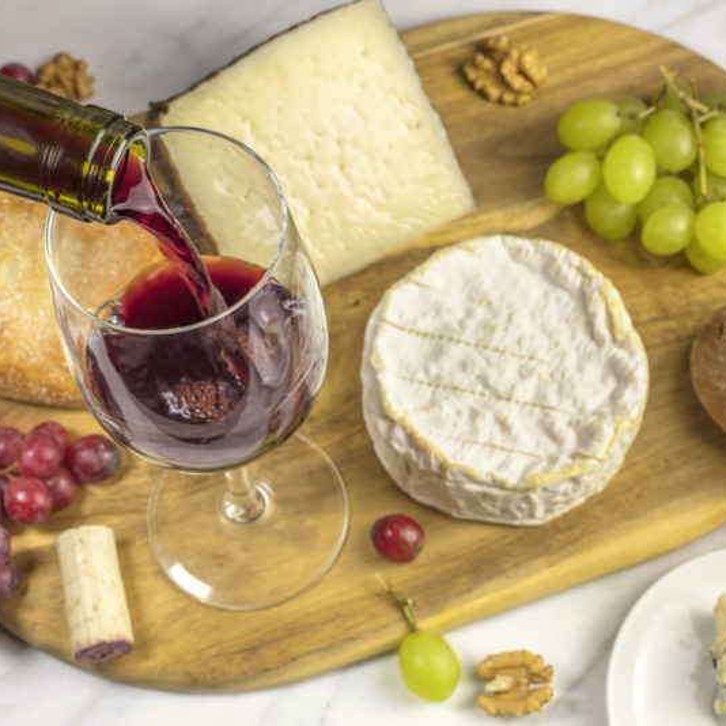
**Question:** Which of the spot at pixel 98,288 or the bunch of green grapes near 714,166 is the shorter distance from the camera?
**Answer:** The spot at pixel 98,288.

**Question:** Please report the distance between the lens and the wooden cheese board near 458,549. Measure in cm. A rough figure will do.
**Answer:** Approx. 63 cm.

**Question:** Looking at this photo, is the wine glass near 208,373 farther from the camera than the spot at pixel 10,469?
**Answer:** No.

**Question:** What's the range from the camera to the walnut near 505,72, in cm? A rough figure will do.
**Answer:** Approx. 71 cm.

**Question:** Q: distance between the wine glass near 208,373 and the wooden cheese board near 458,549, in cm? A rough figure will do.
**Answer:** Approx. 16 cm.

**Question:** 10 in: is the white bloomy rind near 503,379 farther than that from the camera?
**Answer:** Yes.

